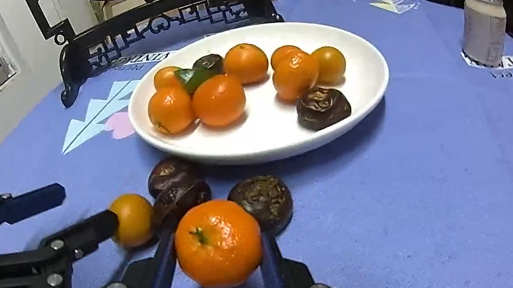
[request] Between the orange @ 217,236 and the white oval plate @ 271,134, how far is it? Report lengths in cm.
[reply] Somewhere around 13.5 centimetres.
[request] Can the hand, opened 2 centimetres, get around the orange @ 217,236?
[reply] no
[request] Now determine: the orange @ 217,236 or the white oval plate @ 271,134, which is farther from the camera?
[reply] The white oval plate is the more distant one.
